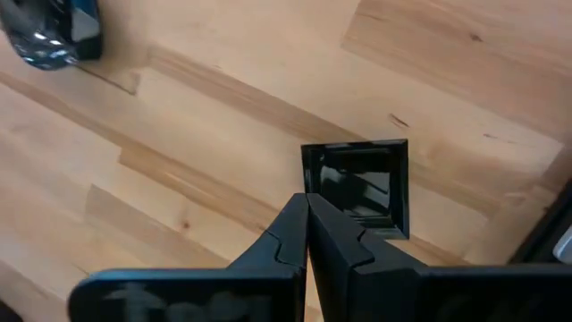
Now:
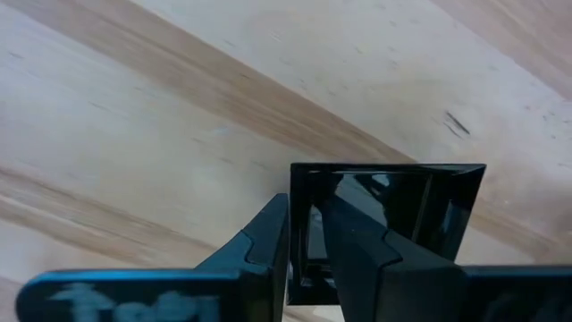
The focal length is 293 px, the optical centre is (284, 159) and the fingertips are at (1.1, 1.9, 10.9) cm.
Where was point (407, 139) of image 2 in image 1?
[366, 129]
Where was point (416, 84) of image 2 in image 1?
[367, 100]
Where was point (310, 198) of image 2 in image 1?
[317, 167]
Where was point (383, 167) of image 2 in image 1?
[355, 146]
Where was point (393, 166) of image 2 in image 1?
[358, 144]
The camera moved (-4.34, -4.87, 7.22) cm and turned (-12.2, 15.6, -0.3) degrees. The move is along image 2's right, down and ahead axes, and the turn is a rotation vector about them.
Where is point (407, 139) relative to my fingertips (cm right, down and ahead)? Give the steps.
Same point in image 1: (366, 129)
Lens distortion: small
With the camera's turn undone = (366, 129) rotated by (12.2, -15.6, 0.3) degrees = (286, 66)
Disparity in x = 286 − 407 = -121 px
Pixels from centre = 286 − 284 = 2 px
Depth = (focal length × move right − pixels from centre × move ahead) ÷ disparity = (293 × (-4.34) − 2 × 7.22) ÷ (-121) = (-1271.62 − 14.44) ÷ (-121) = -1286.06 ÷ (-121) = 10.6 cm
Right of the camera = (x − centre x) × depth ÷ focal length = (407 − 284) × 10.6 ÷ 293 = 4.4 cm
Down from the camera = (y − centre y) × depth ÷ focal length = (139 − 159) × 10.6 ÷ 293 = -0.7 cm
Offset = (right, down, depth) − fingertips = (4.4, -0.7, 10.6) − (1.1, 1.9, 10.9) = (3.3, -2.6, -0.3) cm
Between the fingers? no
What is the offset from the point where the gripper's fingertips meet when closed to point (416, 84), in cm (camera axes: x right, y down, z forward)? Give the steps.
Same point in image 1: (367, 100)
Lens distortion: small
With the camera's turn undone = (367, 100) rotated by (12.2, -15.6, 0.3) degrees = (288, 35)
Disparity in x = 288 − 416 = -128 px
Pixels from centre = 288 − 284 = 4 px
Depth = (focal length × move right − pixels from centre × move ahead) ÷ disparity = (293 × (-4.34) − 4 × 7.22) ÷ (-128) = (-1271.62 − 28.88) ÷ (-128) = -1300.5 ÷ (-128) = 10.2 cm
Right of the camera = (x − centre x) × depth ÷ focal length = (416 − 284) × 10.2 ÷ 293 = 4.6 cm
Down from the camera = (y − centre y) × depth ÷ focal length = (84 − 159) × 10.2 ÷ 293 = -2.6 cm
Offset = (right, down, depth) − fingertips = (4.6, -2.6, 10.2) − (1.1, 1.9, 10.9) = (3.5, -4.5, -0.7) cm
Between the fingers? no
